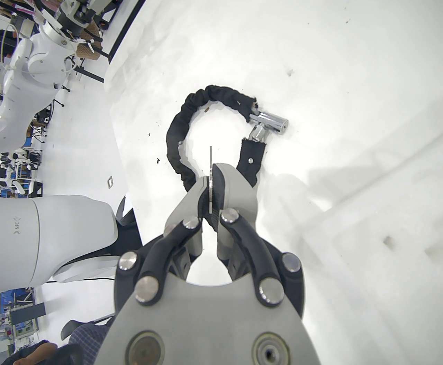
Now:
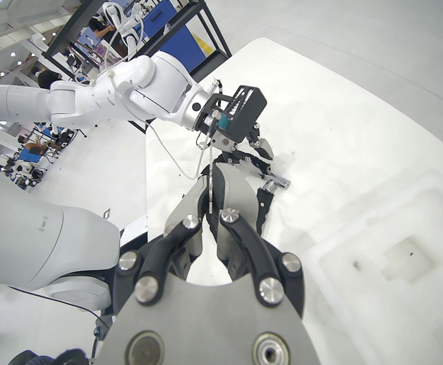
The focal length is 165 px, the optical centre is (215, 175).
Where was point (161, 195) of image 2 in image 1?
[135, 162]
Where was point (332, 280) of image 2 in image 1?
[353, 271]
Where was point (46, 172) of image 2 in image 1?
[42, 153]
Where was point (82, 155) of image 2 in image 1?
[67, 126]
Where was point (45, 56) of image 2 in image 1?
out of view
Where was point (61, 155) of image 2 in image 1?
[48, 132]
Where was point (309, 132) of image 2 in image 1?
[313, 32]
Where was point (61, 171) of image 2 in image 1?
[55, 148]
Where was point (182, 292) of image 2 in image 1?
on the gripper
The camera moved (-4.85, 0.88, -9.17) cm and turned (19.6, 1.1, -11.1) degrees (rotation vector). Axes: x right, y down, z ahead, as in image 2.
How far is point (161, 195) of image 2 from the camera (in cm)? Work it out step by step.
Same point in image 1: (135, 162)
Lens distortion: small
With the camera's turn undone = (135, 162) rotated by (-19.6, -1.1, 11.1) degrees = (128, 203)
Parallax in x = 128 - 161 = -33 px
Pixels from centre = 128 - 215 = -87 px
Depth = (focal length * move right - pixels from centre * move ahead) / parallax = (165 * (-4.85) - (-87) * (-9.17)) / (-33) = (-800.25 - 797.79) / (-33) = -1598.04 / (-33) = 48.4 cm
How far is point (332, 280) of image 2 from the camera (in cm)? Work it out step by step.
Same point in image 1: (353, 271)
Lens distortion: too large to triangulate
Estimated depth ≈ 17.6 cm
